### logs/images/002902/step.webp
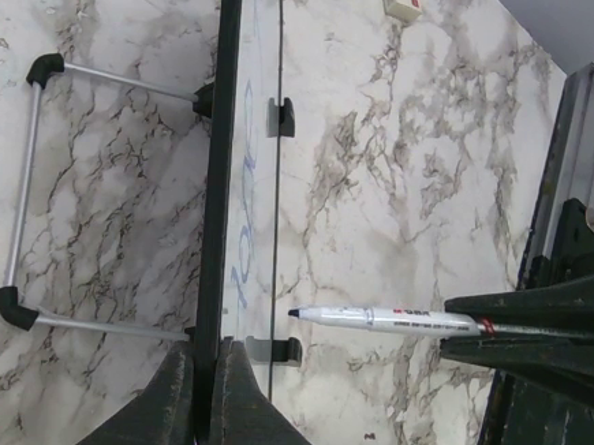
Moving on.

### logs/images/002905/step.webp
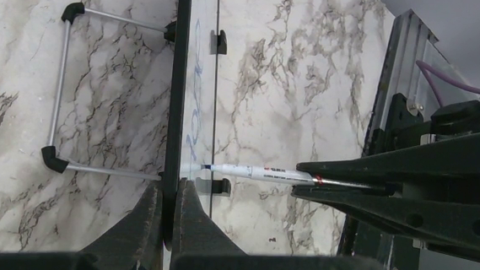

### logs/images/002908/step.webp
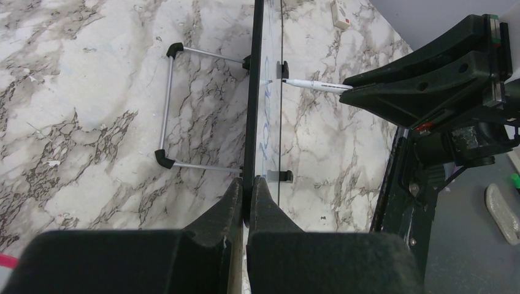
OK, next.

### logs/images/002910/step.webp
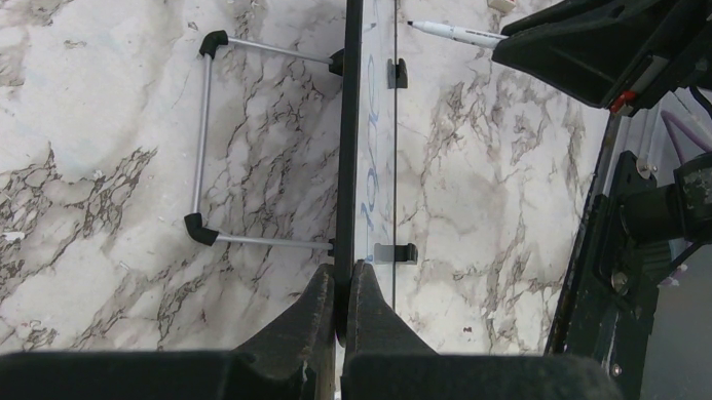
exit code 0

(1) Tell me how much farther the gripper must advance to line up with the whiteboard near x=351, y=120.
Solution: 3 centimeters
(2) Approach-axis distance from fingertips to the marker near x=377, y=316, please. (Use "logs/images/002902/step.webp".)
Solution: 6 centimeters
